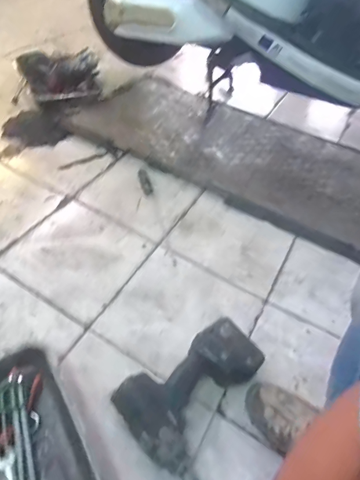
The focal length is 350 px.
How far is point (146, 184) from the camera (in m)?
1.09
